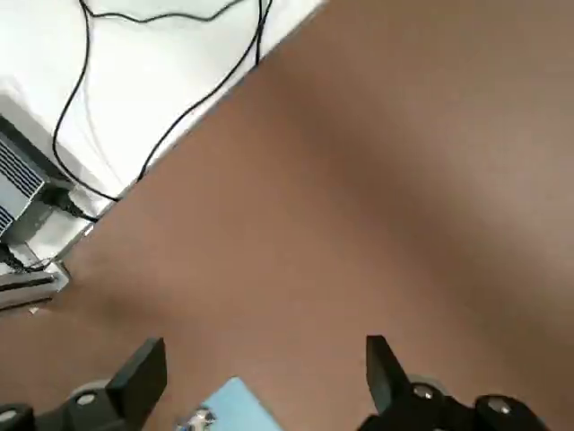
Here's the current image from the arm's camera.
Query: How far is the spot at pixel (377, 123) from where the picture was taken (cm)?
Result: 49.7
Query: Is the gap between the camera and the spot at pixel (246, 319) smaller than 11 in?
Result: No
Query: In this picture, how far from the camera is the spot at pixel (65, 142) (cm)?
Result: 54.4
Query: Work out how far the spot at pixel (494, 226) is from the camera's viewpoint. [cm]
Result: 47.1
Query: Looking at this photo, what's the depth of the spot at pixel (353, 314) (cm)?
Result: 48.0
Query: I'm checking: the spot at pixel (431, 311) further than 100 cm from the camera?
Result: No
